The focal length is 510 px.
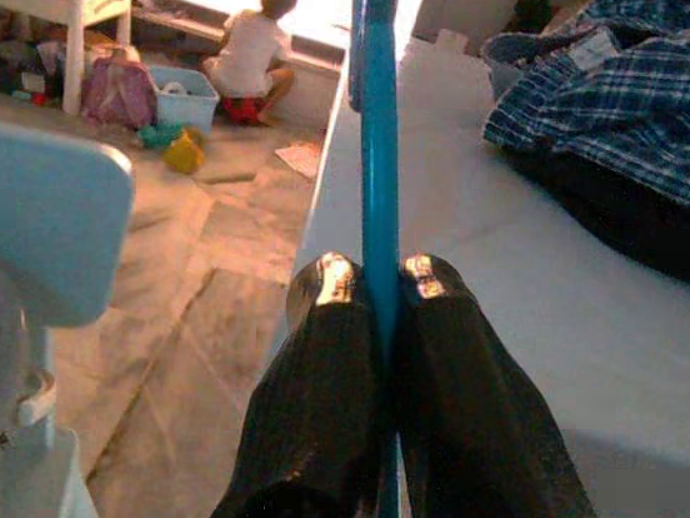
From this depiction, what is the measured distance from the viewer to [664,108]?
32.2 centimetres

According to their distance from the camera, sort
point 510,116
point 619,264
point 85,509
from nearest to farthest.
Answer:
point 619,264 → point 510,116 → point 85,509

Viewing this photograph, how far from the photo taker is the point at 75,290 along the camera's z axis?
474mm

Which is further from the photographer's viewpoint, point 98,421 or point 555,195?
point 98,421

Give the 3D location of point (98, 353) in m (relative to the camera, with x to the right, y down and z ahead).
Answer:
(-0.511, 0.195, 1.039)

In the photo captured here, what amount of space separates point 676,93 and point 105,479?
3.119ft

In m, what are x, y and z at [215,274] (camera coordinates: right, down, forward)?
(-0.343, 0.041, 1.339)

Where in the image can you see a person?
[251, 43]

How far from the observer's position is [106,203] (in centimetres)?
44.2

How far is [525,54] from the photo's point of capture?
46.7 cm

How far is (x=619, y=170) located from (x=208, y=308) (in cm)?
105.2

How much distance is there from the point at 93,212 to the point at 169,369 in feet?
2.260

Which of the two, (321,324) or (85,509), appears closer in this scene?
(321,324)

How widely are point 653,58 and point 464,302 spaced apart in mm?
343

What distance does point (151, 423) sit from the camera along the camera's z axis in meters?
0.956

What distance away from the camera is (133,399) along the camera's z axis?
98.2cm

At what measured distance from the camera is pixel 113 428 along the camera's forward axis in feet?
3.046

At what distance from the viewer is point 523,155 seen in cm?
39.2
